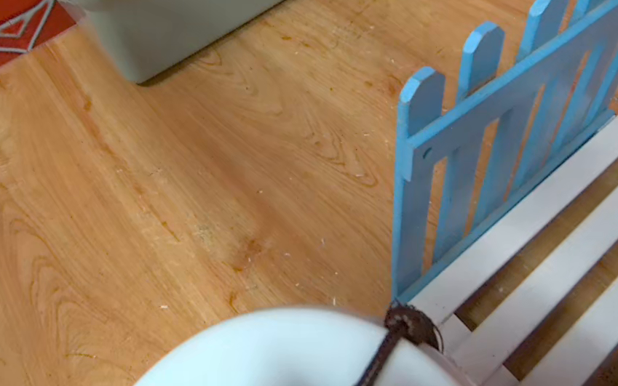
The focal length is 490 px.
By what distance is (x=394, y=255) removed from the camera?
26.3 centimetres

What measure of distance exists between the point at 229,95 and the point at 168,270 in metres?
0.16

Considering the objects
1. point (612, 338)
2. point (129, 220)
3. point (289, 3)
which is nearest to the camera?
point (612, 338)

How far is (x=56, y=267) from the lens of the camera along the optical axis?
346 millimetres

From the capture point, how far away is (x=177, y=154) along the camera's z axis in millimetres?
394

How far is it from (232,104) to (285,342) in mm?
325

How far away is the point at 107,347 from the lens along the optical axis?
1.028 ft

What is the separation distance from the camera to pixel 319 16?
0.47 m

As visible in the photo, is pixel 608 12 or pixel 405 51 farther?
pixel 405 51

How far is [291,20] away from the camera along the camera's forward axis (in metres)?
0.48

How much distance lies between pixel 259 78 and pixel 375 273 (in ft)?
0.66

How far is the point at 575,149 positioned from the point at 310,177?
0.19m

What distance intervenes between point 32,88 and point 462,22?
0.41 metres

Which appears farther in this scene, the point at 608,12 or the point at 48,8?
the point at 48,8

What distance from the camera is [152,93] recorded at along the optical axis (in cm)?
43.4

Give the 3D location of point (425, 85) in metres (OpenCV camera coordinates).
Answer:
(0.043, -0.038, 0.182)

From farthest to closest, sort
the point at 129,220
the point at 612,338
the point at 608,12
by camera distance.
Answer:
the point at 129,220 > the point at 612,338 > the point at 608,12

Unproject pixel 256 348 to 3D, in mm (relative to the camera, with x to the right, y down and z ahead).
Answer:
(-13, 34, 120)

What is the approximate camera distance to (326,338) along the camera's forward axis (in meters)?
0.11

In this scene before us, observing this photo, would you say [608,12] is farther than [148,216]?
No

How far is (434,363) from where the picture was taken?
111 mm

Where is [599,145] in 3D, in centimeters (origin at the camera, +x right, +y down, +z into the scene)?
(20.1, -3.2, 34.8)
